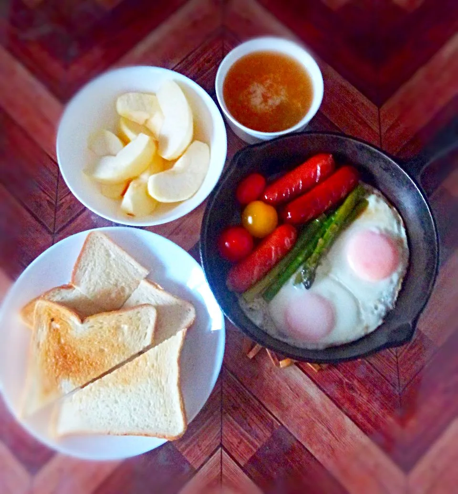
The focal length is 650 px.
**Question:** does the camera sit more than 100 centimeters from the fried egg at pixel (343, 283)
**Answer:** No.

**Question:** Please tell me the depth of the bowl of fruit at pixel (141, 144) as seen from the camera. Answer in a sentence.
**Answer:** From where the picture was taken, the bowl of fruit at pixel (141, 144) is about 55.3 centimeters away.

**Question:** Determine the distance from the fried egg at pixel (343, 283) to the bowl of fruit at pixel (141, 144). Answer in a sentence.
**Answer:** The distance from the fried egg at pixel (343, 283) to the bowl of fruit at pixel (141, 144) is 21.6 centimeters.

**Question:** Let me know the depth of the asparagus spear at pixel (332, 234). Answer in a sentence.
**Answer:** The asparagus spear at pixel (332, 234) has a depth from the camera of 57.7 centimeters.

